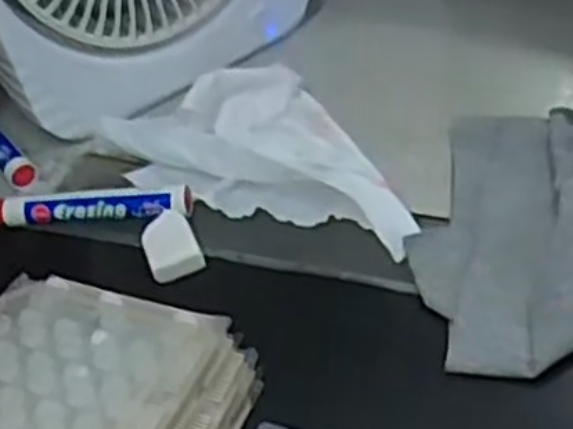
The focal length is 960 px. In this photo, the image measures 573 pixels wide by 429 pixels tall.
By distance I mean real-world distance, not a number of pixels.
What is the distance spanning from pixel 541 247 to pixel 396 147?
0.127 meters

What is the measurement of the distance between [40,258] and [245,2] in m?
0.195

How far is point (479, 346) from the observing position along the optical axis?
0.398m

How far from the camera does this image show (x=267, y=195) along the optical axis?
49.2 centimetres

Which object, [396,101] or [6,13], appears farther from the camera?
[396,101]

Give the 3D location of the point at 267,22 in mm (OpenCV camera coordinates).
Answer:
(-12, -119, 597)

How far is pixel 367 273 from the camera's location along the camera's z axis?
0.447m

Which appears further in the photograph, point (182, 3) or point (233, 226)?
point (182, 3)

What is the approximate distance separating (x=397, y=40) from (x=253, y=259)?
0.673 feet

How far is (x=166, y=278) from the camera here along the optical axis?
46.1 centimetres

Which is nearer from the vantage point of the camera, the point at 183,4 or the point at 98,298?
the point at 98,298

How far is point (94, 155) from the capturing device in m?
0.557

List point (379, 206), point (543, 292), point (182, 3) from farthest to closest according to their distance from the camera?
point (182, 3)
point (379, 206)
point (543, 292)

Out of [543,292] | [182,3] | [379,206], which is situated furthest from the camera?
[182,3]

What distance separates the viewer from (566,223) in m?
0.428

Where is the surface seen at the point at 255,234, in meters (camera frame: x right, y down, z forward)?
(-0.016, 0.010, 0.481)

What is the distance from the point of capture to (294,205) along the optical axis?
0.485 metres

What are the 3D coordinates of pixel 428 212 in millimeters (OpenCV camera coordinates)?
(71, -1, 479)

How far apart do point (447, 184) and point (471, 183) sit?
0.038 ft

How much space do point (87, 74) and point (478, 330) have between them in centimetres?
26.9

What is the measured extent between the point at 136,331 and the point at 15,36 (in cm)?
20.3

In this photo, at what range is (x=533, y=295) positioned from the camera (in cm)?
40.9

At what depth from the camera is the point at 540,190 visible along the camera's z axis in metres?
0.462
